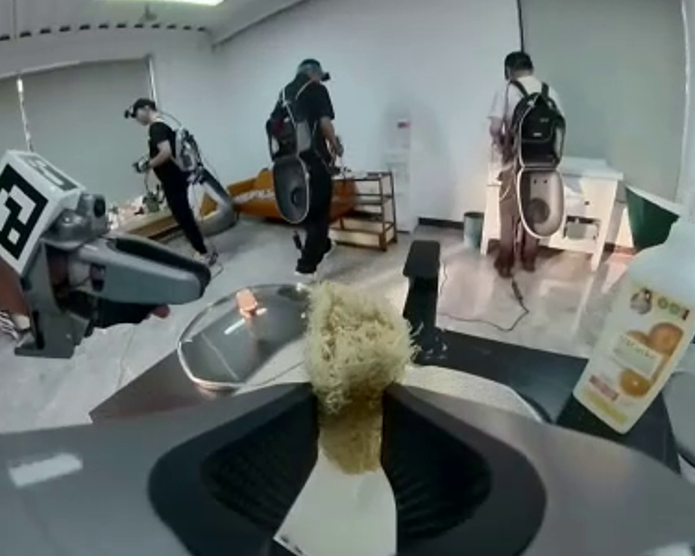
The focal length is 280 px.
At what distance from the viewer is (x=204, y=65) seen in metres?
3.170

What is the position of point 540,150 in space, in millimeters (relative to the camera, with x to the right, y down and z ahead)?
(1134, -723, 1319)

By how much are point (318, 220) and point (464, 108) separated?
1687mm

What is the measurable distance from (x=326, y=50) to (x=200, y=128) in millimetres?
2256

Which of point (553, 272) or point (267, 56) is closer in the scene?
point (553, 272)

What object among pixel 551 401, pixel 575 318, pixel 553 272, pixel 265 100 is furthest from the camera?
pixel 265 100

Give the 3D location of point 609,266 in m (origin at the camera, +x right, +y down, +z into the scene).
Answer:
(2.108, -0.035, 1.748)

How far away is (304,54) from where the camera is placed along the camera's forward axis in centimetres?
261.1

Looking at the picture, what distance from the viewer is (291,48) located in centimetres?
264.8

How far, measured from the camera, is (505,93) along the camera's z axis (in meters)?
1.349

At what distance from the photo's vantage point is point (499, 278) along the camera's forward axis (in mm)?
1892

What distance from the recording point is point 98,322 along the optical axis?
0.208 meters

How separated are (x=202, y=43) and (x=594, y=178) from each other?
5030mm

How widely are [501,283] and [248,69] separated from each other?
401.0 centimetres

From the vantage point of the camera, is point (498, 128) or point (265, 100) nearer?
point (498, 128)

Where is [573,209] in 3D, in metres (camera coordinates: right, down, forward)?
(1.665, -0.466, 1.658)

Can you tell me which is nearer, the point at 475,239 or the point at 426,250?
the point at 426,250

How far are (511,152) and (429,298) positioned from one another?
1616mm

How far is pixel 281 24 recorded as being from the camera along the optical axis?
253.4cm

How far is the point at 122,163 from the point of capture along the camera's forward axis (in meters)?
3.027

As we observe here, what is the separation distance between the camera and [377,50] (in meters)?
2.210

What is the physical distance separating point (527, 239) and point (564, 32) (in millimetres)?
1818

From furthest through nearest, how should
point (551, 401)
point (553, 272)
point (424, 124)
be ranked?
point (424, 124)
point (553, 272)
point (551, 401)
